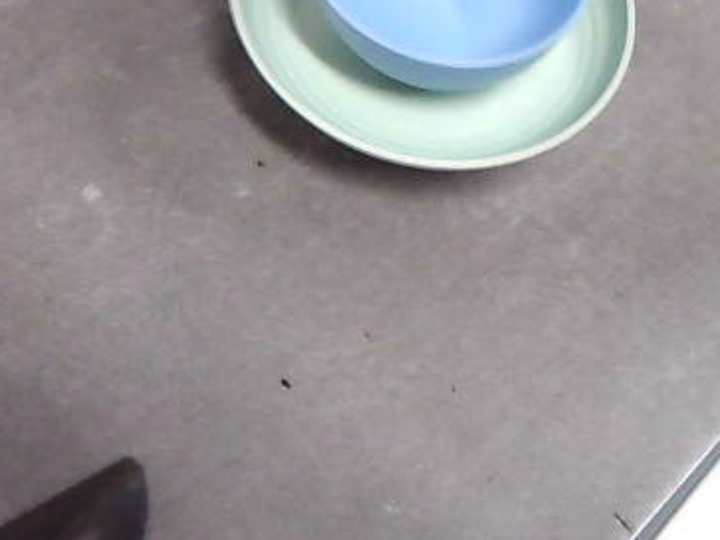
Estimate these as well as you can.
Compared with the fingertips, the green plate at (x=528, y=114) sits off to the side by 24 mm right.
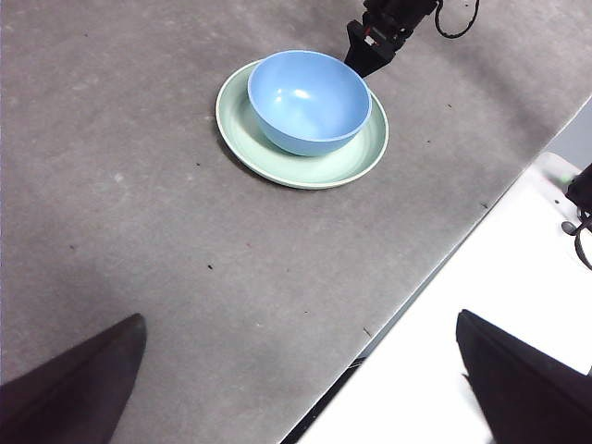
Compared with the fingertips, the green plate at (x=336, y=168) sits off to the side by 37 mm right.
